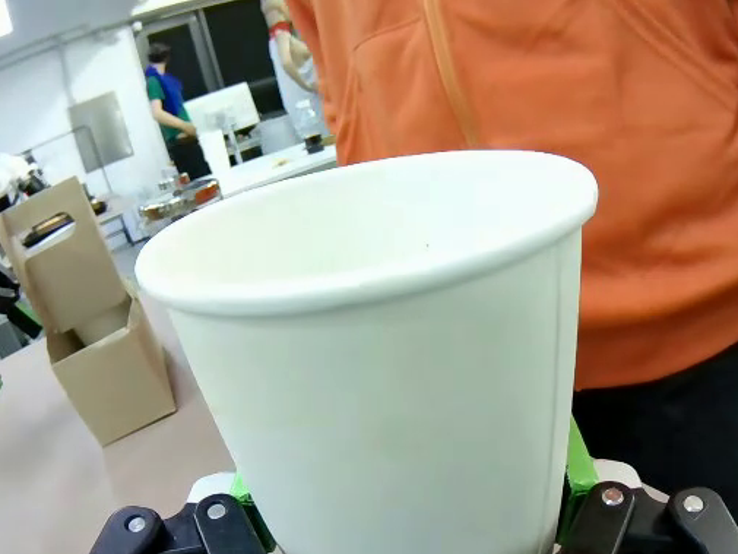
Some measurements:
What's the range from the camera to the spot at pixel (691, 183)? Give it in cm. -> Approximately 24.2 cm.
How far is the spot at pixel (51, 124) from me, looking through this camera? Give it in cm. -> Roughly 522.0 cm.
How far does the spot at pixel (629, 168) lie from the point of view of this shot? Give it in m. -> Estimated at 0.253 m.
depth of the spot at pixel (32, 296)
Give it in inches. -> That's 17.0 in.
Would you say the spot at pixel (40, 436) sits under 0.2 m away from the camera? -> No
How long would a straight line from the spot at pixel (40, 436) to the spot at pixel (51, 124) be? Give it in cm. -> It's about 610.5 cm.
